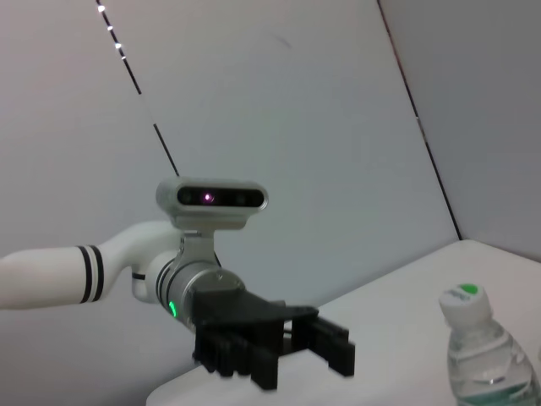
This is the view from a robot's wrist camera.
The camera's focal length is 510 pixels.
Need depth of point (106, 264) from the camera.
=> 46.5 centimeters
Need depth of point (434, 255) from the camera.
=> 87.9 centimeters
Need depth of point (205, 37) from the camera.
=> 73.6 centimeters
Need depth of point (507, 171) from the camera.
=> 70.3 centimeters
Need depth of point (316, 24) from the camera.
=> 78.2 centimeters
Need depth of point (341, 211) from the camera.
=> 83.9 centimeters
